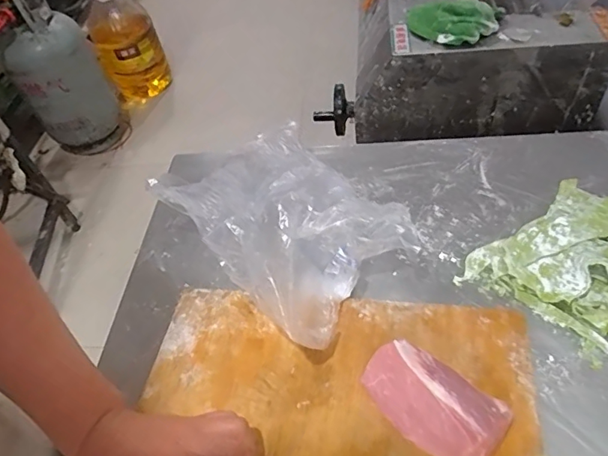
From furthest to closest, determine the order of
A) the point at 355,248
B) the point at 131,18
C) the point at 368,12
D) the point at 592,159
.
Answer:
the point at 131,18 → the point at 368,12 → the point at 592,159 → the point at 355,248

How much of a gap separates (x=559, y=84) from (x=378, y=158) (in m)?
0.367

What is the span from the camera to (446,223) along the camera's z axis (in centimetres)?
60.2

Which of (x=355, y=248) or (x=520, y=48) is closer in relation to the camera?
(x=355, y=248)

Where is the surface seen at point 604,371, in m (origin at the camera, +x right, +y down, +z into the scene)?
(0.293, 0.140, 0.461)

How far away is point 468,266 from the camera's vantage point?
554 millimetres

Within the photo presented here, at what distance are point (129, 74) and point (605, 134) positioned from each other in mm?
2170

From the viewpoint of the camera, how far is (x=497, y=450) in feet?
1.314

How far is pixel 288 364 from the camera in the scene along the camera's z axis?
1.591 feet

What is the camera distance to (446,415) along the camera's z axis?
0.394 m

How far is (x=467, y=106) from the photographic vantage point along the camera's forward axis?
0.825 meters

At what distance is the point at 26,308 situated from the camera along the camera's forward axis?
416mm

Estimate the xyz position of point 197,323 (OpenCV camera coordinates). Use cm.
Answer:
(-11.7, 10.4, 53.0)

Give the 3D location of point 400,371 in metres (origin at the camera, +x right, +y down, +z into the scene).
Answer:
(0.085, 0.127, 0.422)

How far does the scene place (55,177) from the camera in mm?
2147

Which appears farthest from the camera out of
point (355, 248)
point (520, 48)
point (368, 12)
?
point (368, 12)

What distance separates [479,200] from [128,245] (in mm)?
1806

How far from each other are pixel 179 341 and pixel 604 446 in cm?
41.9

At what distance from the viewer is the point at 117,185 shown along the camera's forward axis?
216.3cm

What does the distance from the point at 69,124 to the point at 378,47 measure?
1.569m

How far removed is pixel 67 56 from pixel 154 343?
1753 millimetres

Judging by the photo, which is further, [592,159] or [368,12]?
[368,12]

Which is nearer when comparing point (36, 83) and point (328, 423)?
point (328, 423)
